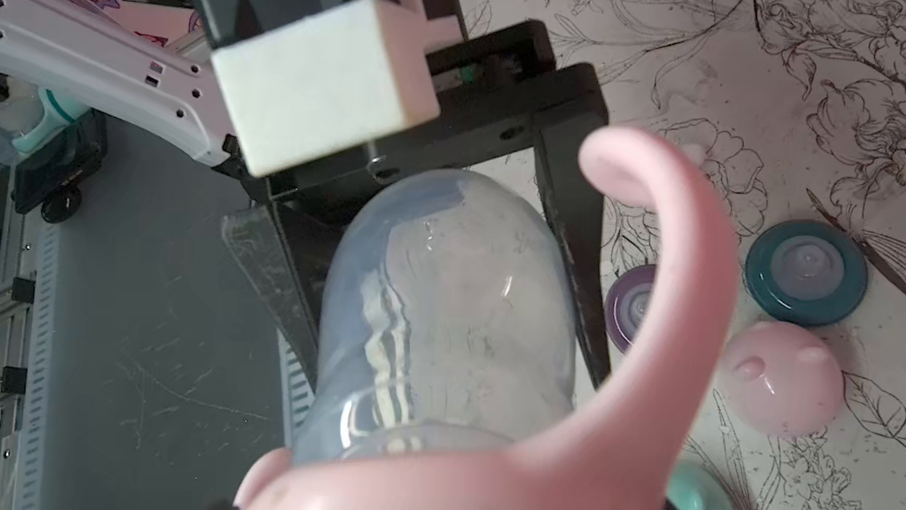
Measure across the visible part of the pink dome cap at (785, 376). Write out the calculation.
Real span ~ 6.5 cm
Endpoints: (742, 420), (822, 340)
Apparent span = sqrt((822 - 742)**2 + (420 - 340)**2) = 113 px
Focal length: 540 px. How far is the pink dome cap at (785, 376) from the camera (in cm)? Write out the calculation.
Distance from the camera = focal length * real span / apparent span = 540 * 6.5 / 113 = 31.1 cm
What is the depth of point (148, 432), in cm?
56.9
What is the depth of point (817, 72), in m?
0.408
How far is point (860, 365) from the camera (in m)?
0.348
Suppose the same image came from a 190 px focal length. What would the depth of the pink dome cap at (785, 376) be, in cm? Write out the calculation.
Distance from the camera = focal length * real span / apparent span = 190 * 6.5 / 113 = 10.9 cm
